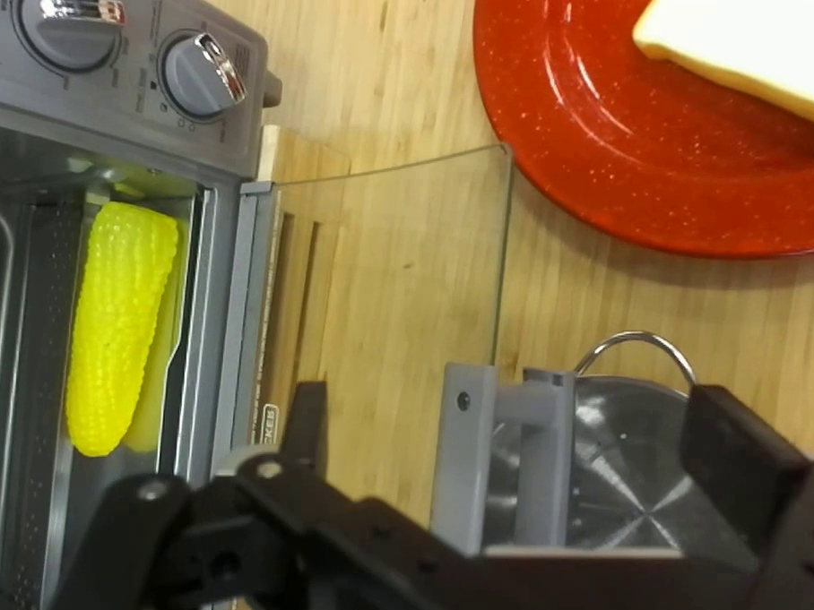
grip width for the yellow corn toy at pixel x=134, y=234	4.6 centimetres
